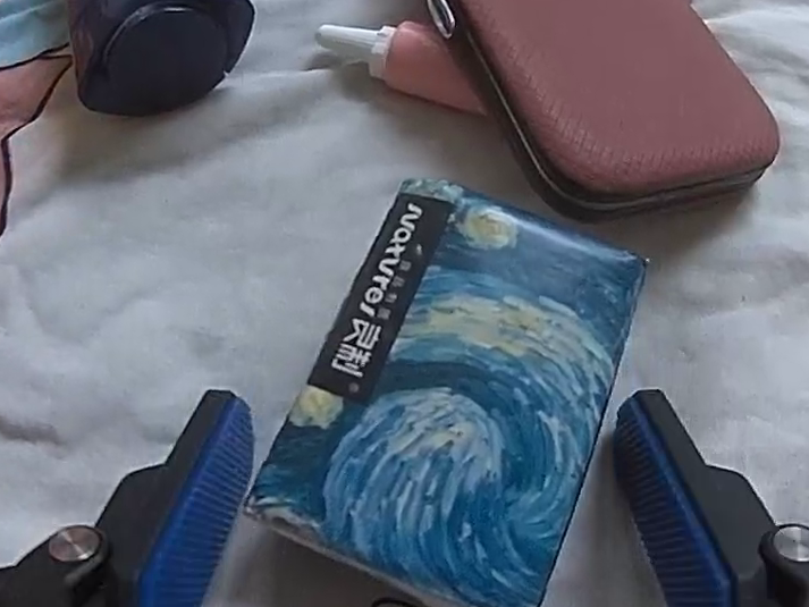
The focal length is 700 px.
Operator: Test: the Starry Night tissue pack width greater than 0.9in? Format: JSON
Robot: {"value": true}
Operator: Q: distance between the Starry Night tissue pack at (432, 450) and the blue bottle at (161, 16)? Report lengths in inches. Format: JSON
Robot: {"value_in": 4.0}
Operator: What is the depth value of the blue bottle? Report lengths in inches. Format: JSON
Robot: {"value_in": 5.2}
Operator: What's the camera depth reading for the Starry Night tissue pack? Report lengths in inches. Format: JSON
Robot: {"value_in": 3.7}
